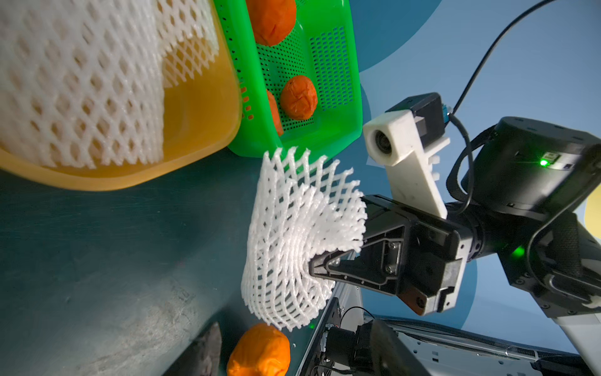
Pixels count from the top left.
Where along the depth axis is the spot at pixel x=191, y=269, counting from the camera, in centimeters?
It's about 21.1 centimeters away.
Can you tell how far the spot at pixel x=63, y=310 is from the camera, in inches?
About 5.3 inches.
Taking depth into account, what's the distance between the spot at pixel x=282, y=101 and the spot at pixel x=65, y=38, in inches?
Around 11.0 inches, point to point.
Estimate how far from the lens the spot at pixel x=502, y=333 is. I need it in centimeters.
The spot at pixel x=502, y=333 sits about 58.8 centimeters away.
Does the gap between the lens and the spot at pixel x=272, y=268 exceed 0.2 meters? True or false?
false
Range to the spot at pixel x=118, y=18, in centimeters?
I'd say 9.1 centimeters.
